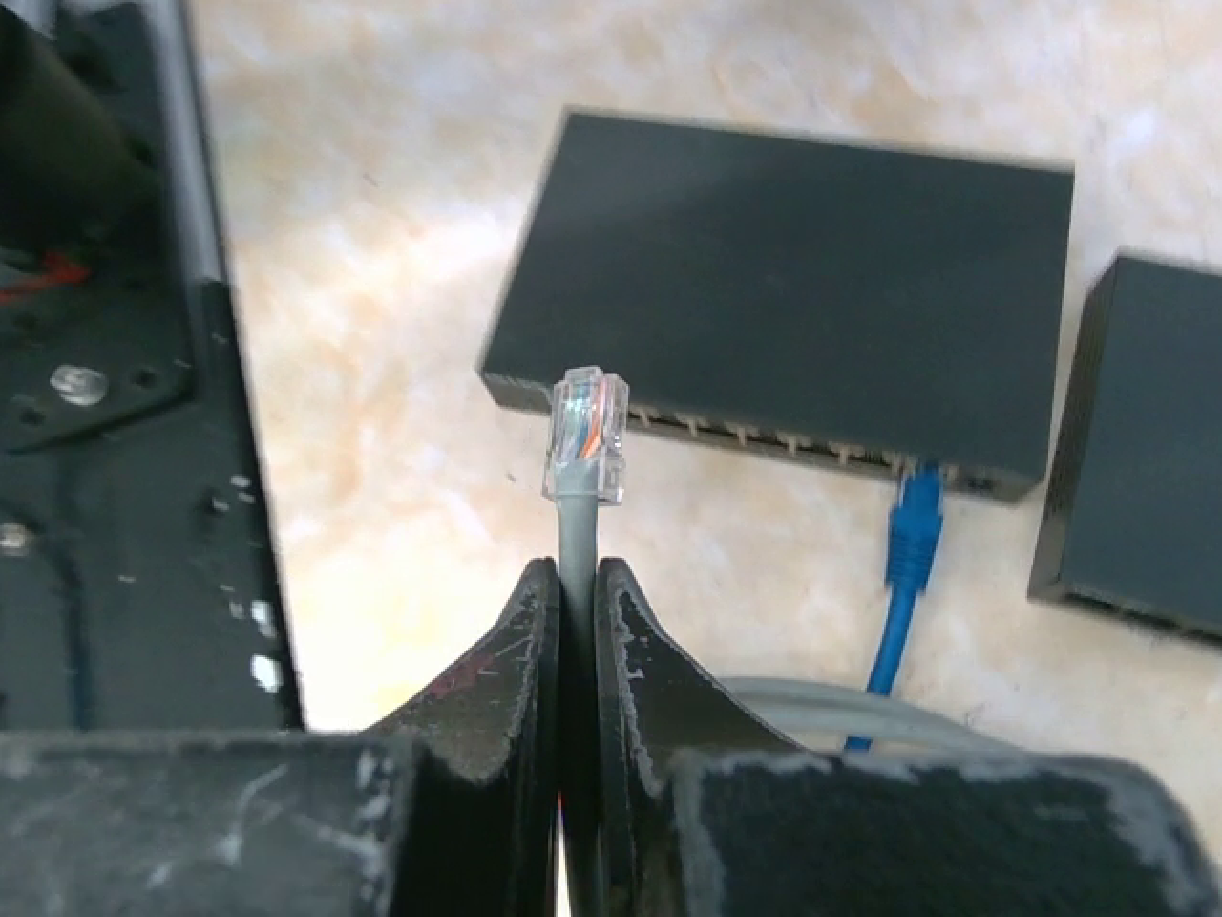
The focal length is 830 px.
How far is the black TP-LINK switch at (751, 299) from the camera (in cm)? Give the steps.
Physical size ≈ 15.6 cm
Edge pixels: (514, 271), (1056, 337)
Apparent size = √((1056 − 514)² + (337 − 271)²) = 546 px
Depth = focal length × physical size / apparent size = 830 × 15.6 / 546 = 23.7 cm
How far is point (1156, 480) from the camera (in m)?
0.207
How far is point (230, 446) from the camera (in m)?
0.274
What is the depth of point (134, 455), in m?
0.275
